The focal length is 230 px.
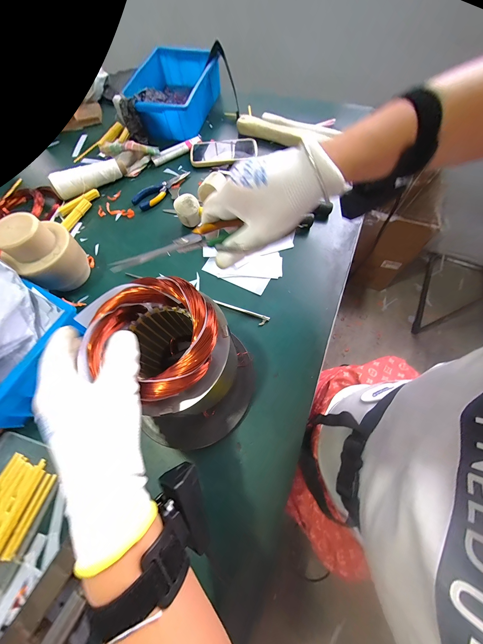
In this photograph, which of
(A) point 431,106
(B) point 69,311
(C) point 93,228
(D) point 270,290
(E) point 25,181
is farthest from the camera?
(E) point 25,181

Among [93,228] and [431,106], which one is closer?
[431,106]

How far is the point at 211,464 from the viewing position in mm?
330

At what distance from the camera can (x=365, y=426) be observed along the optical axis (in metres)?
0.354

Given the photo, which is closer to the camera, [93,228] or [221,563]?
[221,563]

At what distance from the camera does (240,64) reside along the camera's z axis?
0.734 meters

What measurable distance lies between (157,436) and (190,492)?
13.4 cm

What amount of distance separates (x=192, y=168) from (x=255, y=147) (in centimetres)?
17.3

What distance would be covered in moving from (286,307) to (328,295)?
0.085 m

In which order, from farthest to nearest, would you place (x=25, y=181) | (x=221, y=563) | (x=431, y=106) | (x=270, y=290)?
(x=25, y=181) → (x=270, y=290) → (x=221, y=563) → (x=431, y=106)

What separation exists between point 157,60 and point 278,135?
46.4 cm

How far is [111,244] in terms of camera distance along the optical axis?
496 mm

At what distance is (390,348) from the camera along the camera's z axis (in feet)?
3.901

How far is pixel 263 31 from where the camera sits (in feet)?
1.981

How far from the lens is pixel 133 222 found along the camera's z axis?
524mm

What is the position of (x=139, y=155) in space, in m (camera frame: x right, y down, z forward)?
(-0.263, -0.429, 0.589)

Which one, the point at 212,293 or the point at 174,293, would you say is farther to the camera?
the point at 212,293

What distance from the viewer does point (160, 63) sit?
0.686 meters

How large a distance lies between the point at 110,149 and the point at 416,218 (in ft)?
3.573

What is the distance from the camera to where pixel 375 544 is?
20.2 cm

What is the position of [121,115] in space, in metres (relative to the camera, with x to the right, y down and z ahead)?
(-0.309, -0.531, 0.589)

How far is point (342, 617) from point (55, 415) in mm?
1250

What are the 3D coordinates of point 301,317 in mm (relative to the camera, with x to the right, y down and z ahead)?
(109, -8, 418)
